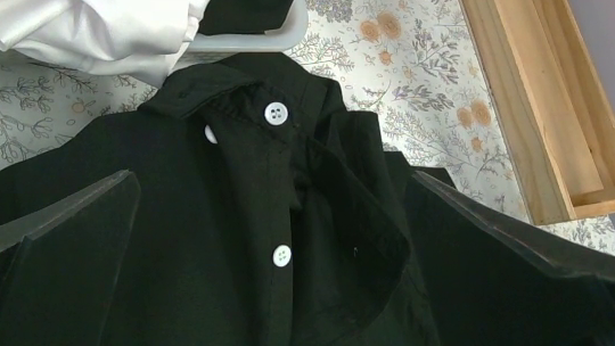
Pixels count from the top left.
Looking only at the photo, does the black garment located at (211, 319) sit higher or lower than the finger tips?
Lower
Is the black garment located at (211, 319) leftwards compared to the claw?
Yes
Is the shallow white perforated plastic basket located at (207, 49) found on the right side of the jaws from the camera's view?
No
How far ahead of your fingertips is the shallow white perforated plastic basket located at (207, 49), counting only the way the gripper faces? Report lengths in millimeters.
150
